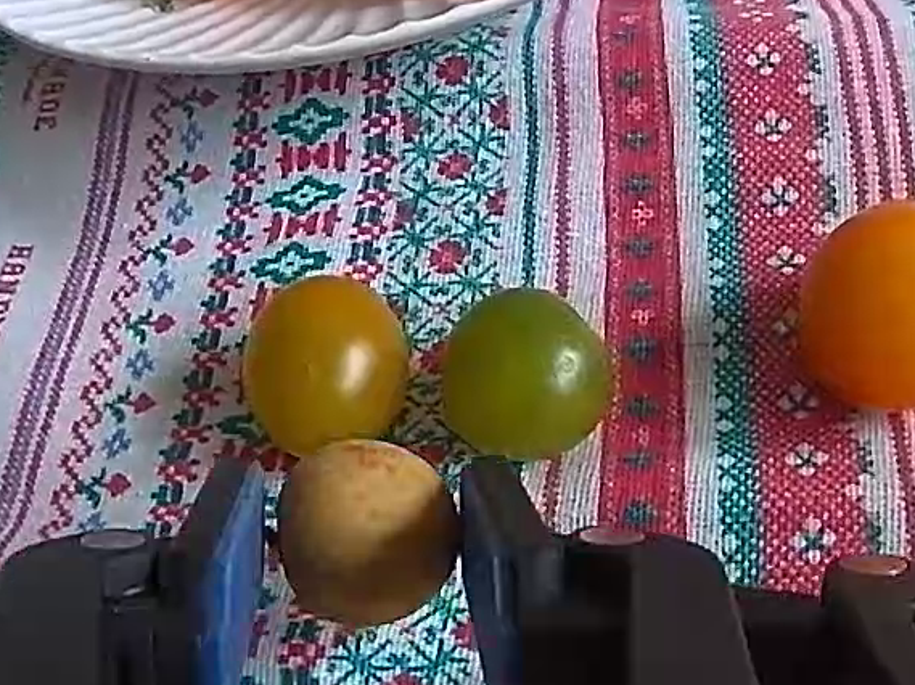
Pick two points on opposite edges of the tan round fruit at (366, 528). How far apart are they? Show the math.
Physical span ≈ 2.1 cm
Edges: (366, 439), (366, 626)
Apparent span = 626 - 439 = 187 px
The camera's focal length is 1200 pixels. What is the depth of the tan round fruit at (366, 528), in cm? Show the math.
Depth = focal length · physical span / apparent span = 1200 · 2.1 / 187 = 13.5 cm
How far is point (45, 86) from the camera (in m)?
0.284
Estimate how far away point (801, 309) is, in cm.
18.3
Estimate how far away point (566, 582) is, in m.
0.101
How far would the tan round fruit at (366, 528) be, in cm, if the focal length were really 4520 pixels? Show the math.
Depth = focal length · physical span / apparent span = 4520 · 2.1 / 187 = 50.8 cm
